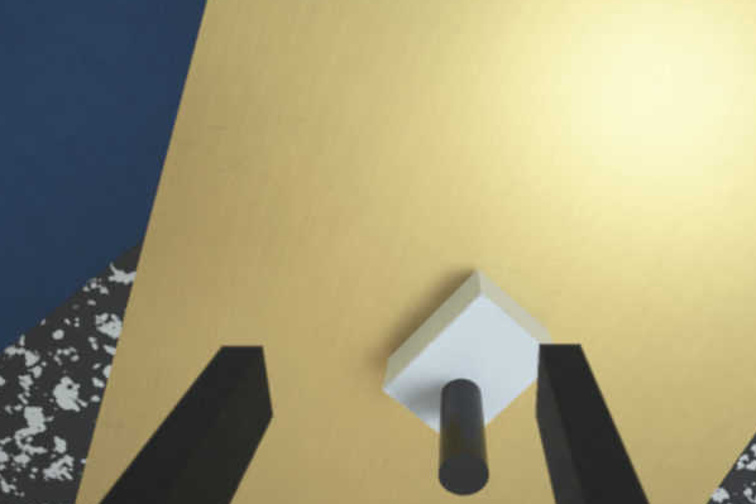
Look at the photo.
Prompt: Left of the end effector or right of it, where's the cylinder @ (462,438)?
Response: Right, no doubt.

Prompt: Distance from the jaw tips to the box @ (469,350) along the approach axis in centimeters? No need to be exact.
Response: 16 cm in the pointing direction.

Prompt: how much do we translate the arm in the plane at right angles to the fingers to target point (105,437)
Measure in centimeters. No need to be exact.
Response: Go 23 cm left and 19 cm down.

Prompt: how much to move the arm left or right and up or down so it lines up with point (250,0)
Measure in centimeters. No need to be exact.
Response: The offset is 10 cm left and 8 cm up.

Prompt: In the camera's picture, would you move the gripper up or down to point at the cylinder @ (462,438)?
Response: Move down in the image.

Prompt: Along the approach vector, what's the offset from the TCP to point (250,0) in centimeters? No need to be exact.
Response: 20 cm.

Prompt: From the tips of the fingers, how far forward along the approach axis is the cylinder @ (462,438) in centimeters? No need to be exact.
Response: It's 11 cm.

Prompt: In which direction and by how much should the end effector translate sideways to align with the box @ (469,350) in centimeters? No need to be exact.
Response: It's 2 cm right.

